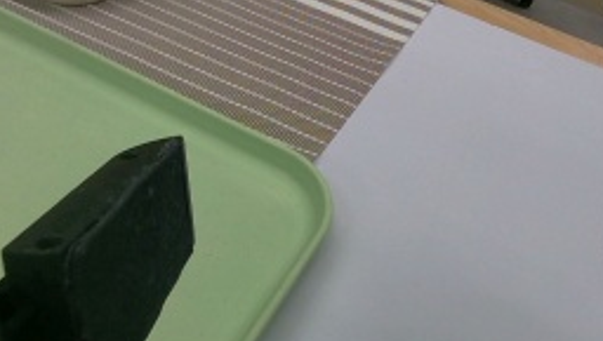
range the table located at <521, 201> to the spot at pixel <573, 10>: 2014 mm
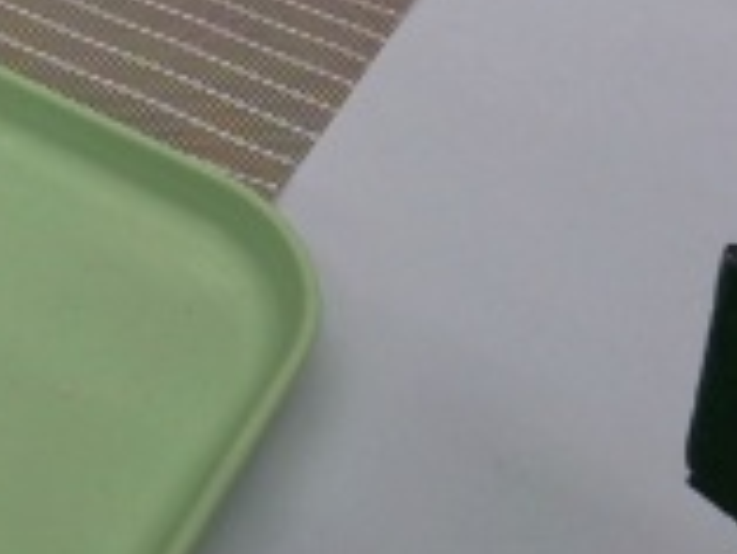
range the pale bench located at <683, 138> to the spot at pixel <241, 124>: 120 mm
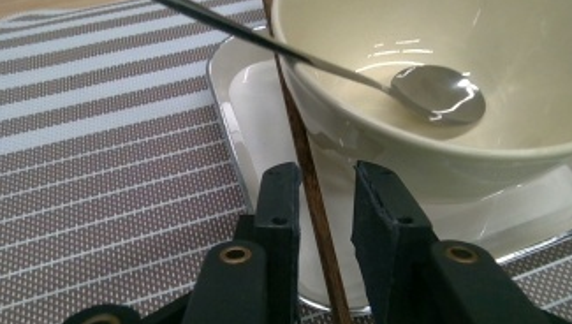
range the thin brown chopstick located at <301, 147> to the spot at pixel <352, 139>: 42 mm
